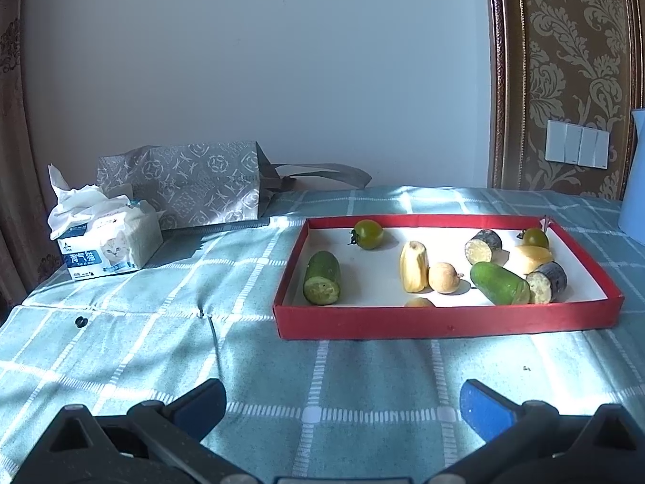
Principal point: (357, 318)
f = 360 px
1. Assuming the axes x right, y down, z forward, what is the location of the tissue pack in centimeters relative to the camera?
[-29.8, -6.6, 38.1]
